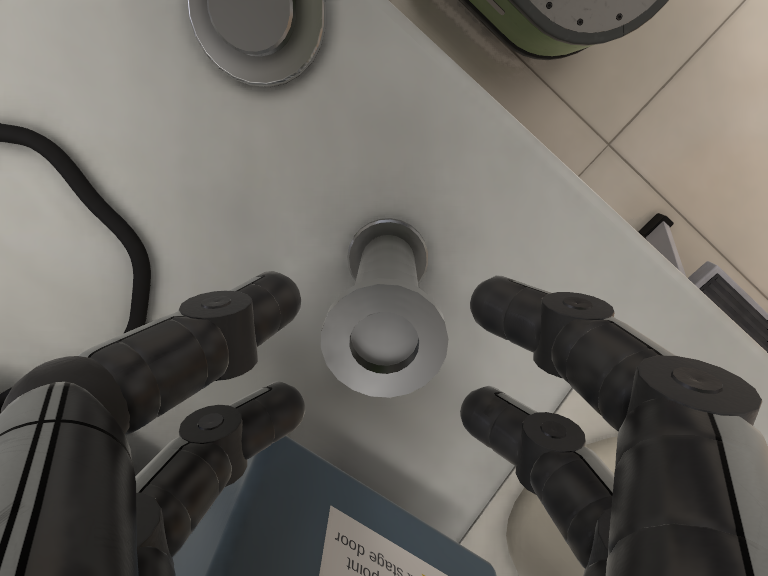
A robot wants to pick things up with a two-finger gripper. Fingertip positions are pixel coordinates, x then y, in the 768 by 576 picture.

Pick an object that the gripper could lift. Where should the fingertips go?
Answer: [[302, 299], [467, 307]]

